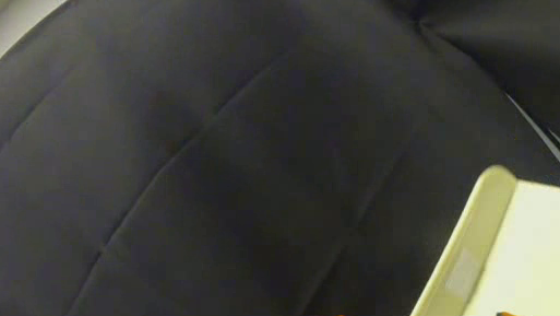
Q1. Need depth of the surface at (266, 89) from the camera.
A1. Around 0.671 m

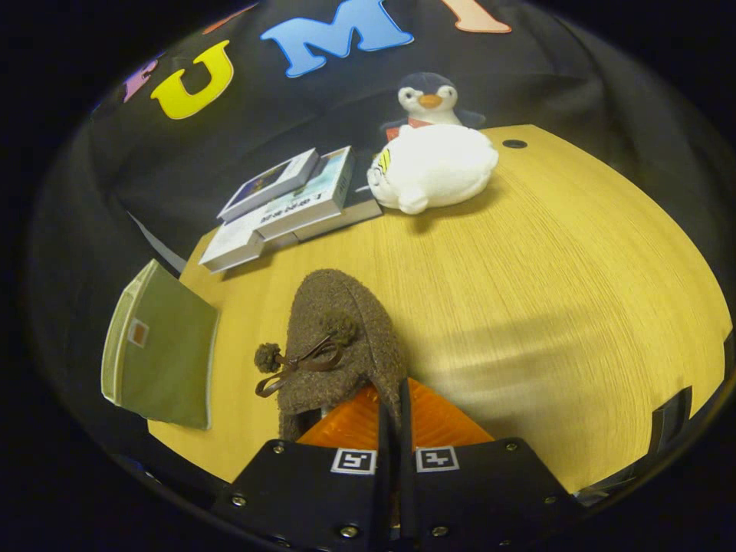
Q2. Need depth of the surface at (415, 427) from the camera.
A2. Around 0.088 m

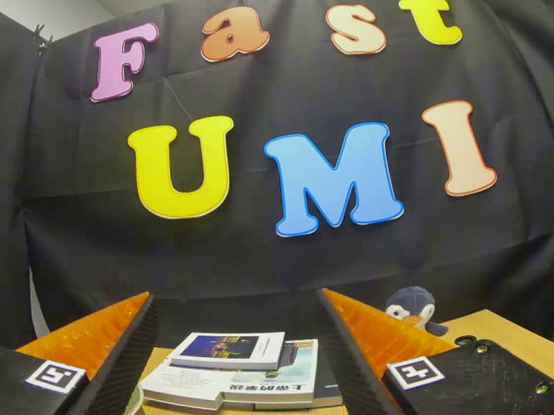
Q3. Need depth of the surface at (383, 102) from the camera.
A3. Around 0.863 m

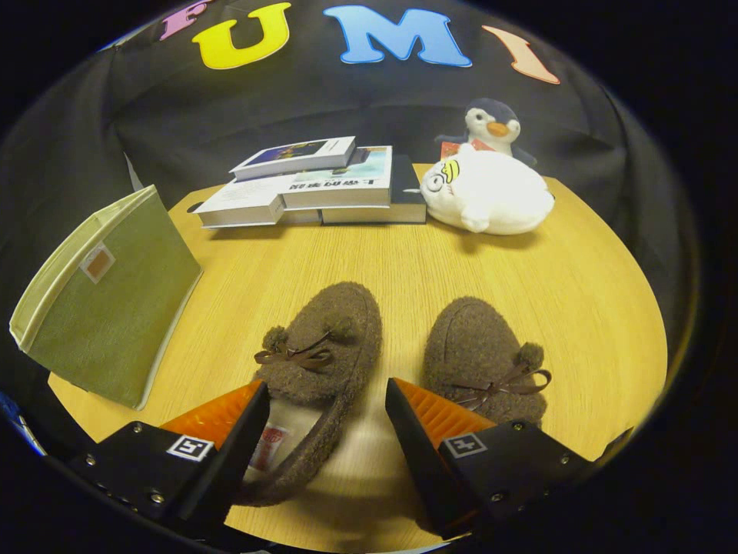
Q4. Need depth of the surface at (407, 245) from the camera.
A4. Around 0.324 m

